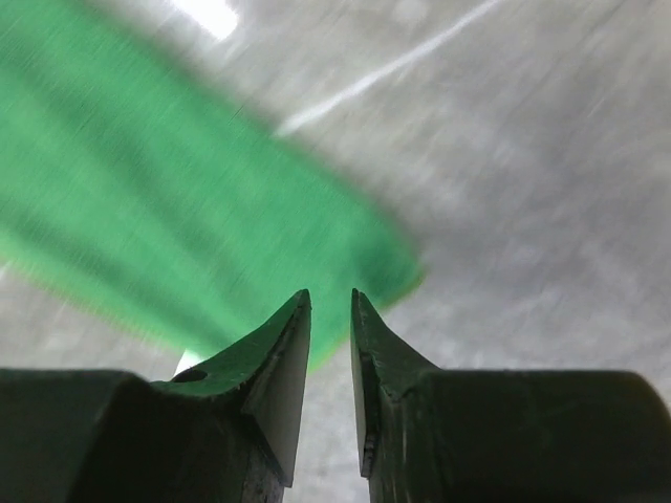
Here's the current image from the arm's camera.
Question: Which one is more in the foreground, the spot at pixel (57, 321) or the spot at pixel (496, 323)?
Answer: the spot at pixel (496, 323)

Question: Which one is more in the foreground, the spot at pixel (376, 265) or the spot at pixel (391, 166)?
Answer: the spot at pixel (391, 166)

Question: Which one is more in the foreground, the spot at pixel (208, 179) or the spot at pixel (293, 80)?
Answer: the spot at pixel (293, 80)

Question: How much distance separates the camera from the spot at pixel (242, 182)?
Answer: approx. 0.169m

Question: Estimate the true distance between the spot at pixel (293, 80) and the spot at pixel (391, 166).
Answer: approx. 0.047m

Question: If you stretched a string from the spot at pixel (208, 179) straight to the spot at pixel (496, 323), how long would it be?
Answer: approx. 0.149m

